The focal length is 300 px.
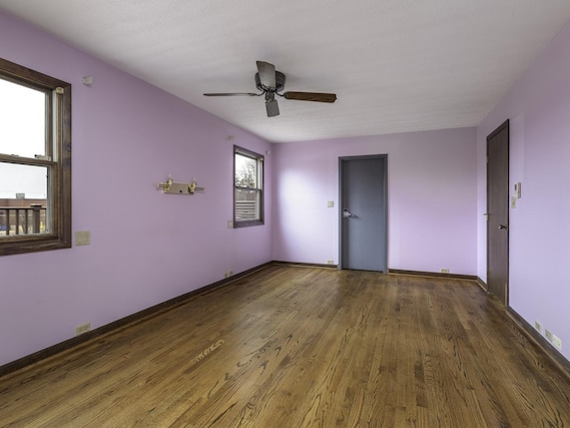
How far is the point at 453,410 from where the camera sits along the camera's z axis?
1790 mm

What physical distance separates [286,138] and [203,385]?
468 cm

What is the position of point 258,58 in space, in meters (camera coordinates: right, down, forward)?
(-0.24, -1.41, 2.71)

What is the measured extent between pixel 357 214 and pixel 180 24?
4.40 m

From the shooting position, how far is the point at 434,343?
8.78 ft

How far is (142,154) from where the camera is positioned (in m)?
3.19

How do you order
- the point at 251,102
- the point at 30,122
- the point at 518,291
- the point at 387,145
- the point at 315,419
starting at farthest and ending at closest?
the point at 387,145
the point at 251,102
the point at 518,291
the point at 30,122
the point at 315,419

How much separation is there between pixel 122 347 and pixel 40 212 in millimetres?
1300

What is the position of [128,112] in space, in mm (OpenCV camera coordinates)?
(-1598, -1033, 3027)

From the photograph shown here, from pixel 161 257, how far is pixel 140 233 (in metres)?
0.42

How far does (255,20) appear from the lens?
2160 millimetres

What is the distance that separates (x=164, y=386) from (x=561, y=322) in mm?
2933

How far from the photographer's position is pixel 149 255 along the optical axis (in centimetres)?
329

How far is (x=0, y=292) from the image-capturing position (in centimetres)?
207

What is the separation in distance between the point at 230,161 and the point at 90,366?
10.9 ft

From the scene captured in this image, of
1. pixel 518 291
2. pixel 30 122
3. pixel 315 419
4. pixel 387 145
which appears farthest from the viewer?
pixel 387 145

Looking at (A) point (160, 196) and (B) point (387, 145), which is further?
(B) point (387, 145)

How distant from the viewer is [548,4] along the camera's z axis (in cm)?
202

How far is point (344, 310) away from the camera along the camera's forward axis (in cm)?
353

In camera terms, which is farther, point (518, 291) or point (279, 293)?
point (279, 293)

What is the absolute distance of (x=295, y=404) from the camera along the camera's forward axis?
1.83m

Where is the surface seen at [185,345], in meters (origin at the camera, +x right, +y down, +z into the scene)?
(-0.87, 1.15, 2.60)

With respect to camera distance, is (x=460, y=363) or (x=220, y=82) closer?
(x=460, y=363)
